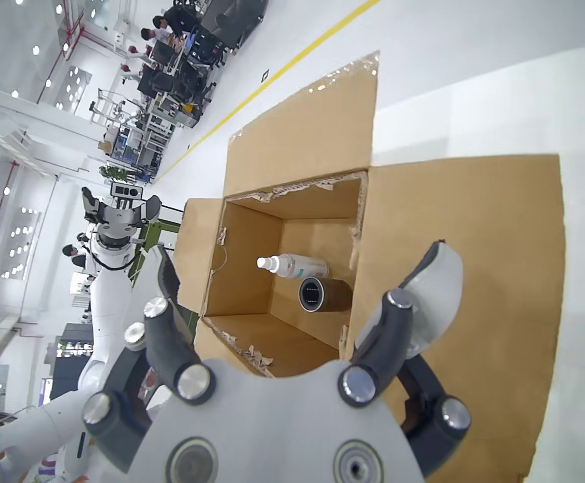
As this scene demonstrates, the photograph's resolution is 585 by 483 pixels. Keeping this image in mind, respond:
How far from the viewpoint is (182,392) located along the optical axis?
54 millimetres

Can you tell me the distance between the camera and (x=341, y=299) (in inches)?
12.77

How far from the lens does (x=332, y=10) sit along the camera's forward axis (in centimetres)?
160.1

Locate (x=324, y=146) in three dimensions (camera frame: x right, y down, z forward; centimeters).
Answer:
(4.2, -9.1, 23.1)

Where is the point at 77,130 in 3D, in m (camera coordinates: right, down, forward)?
(-4.667, -2.279, 4.626)

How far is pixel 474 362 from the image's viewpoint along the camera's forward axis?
11.1 centimetres

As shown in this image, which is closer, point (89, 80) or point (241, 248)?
point (241, 248)

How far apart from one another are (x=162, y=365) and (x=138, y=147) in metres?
6.160

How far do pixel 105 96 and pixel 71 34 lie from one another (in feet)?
5.661

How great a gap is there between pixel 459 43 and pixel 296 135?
1.205 m

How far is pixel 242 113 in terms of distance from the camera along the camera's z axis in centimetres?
246.1

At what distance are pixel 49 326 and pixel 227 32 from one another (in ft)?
22.411

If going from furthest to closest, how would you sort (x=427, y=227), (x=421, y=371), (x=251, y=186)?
(x=251, y=186)
(x=427, y=227)
(x=421, y=371)

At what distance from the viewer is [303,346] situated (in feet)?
1.118

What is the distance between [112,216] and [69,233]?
21.458 feet

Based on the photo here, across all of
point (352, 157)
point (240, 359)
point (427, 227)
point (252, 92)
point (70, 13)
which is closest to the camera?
point (427, 227)

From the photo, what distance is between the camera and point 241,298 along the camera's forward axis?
44.8 cm

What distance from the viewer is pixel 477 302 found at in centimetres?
11.6

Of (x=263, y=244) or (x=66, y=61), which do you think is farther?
(x=66, y=61)

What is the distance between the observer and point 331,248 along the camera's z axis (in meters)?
0.393

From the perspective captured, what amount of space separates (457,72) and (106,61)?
729.0 centimetres

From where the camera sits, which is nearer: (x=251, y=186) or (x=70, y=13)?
(x=251, y=186)

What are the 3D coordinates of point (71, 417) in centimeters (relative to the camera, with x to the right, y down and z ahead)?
(-41.7, 36.7, 37.6)
